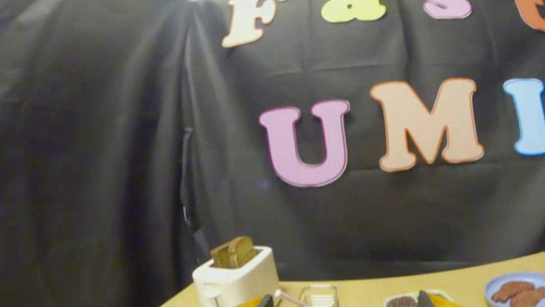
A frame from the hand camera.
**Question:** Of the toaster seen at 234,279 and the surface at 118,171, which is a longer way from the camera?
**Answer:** the surface at 118,171

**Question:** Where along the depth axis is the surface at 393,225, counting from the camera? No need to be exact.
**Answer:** 79 centimeters

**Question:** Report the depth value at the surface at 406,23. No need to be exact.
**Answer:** 82 centimeters

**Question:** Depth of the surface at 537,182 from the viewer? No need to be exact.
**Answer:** 60 centimeters

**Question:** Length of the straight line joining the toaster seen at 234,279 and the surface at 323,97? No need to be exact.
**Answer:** 68 centimeters

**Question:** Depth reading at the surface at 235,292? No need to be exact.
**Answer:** 49 centimeters

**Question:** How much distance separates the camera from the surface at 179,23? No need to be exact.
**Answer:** 110 centimeters

